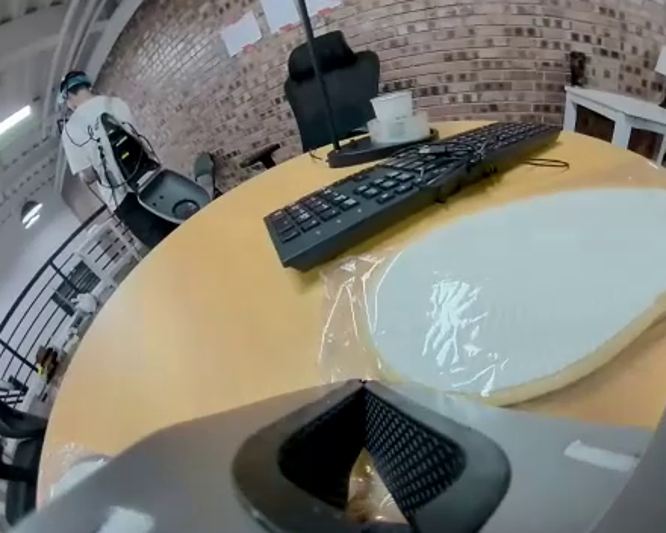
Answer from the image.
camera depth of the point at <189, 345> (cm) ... 17.7
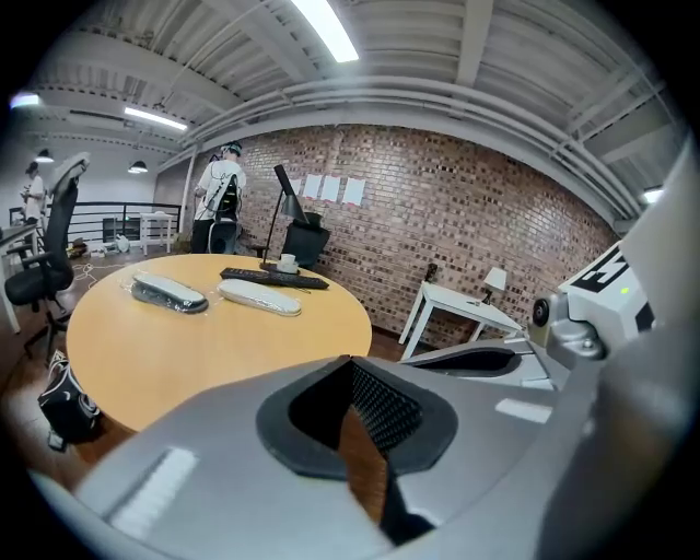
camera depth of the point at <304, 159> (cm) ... 185.1
